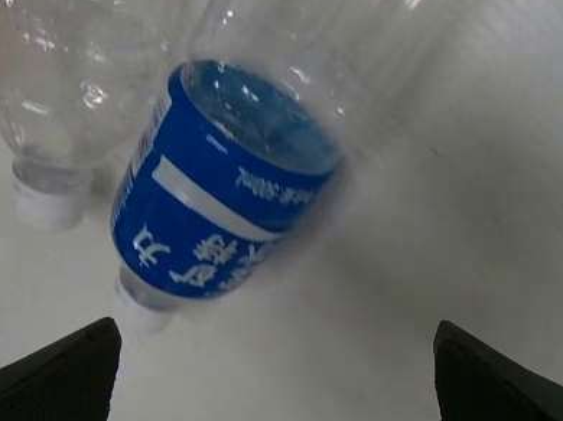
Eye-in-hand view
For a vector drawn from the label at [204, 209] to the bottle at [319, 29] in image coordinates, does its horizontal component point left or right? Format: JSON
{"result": "right"}

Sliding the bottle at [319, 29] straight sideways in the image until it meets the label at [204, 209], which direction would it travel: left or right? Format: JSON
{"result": "left"}

